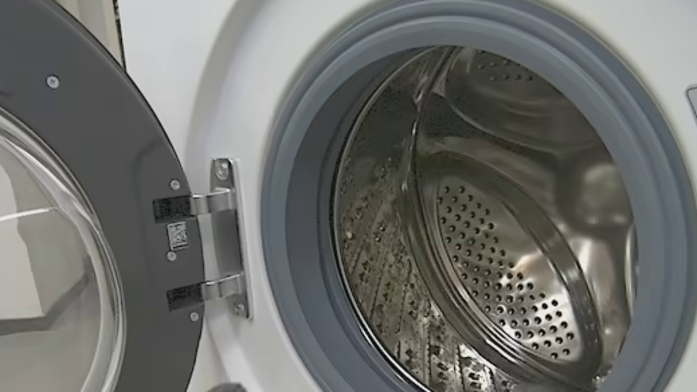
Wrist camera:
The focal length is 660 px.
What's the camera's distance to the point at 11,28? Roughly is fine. The depth of the point at 11,28 is 17 inches.
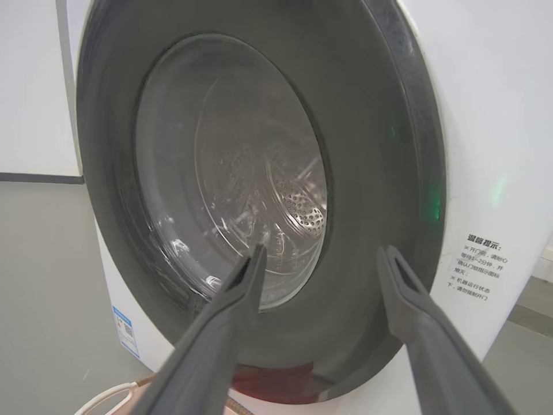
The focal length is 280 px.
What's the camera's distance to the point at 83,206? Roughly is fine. The depth of the point at 83,206 is 50 inches.
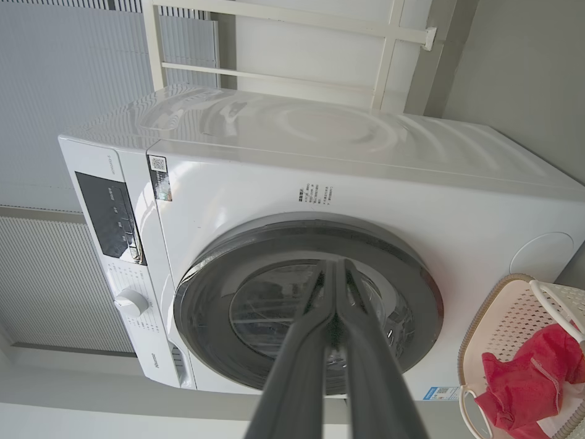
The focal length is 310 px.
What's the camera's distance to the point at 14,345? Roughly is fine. The depth of the point at 14,345 is 80 inches.
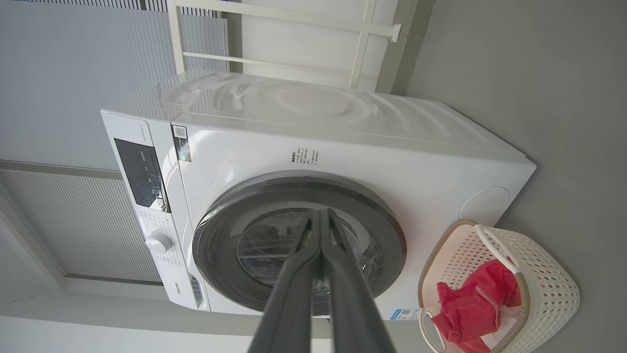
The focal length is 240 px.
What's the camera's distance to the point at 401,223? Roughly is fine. The depth of the point at 401,223 is 20 inches.
